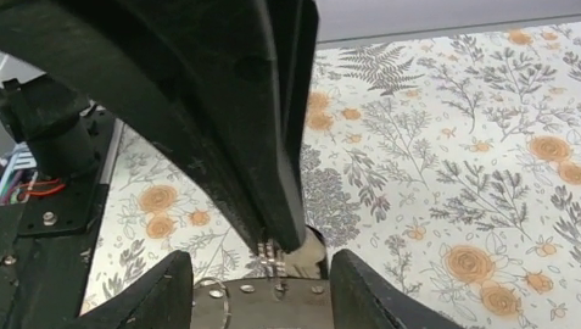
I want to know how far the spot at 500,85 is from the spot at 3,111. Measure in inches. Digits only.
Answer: 21.3
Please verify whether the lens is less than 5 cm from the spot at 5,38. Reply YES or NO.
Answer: NO.
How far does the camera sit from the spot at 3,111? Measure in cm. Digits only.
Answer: 47.1
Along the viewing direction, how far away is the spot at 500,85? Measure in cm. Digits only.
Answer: 64.2
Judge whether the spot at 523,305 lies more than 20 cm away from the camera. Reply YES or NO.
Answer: YES.
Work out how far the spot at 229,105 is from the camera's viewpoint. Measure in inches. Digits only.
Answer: 4.8
